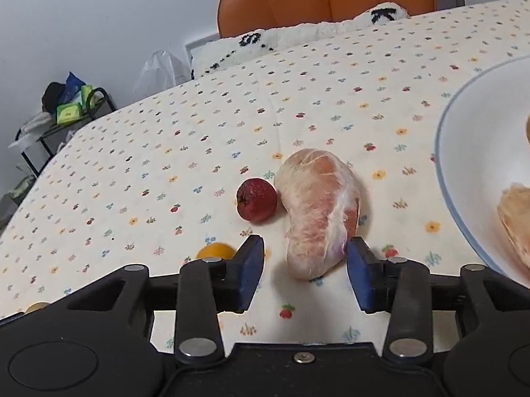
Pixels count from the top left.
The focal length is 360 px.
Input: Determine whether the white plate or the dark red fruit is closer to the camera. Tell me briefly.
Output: Going with the white plate.
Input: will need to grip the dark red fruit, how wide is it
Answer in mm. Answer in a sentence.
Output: I'd put it at 26 mm.
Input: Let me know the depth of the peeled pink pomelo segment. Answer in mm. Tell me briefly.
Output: Roughly 162 mm.
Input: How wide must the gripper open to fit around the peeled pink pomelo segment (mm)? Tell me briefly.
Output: 36 mm, roughly.
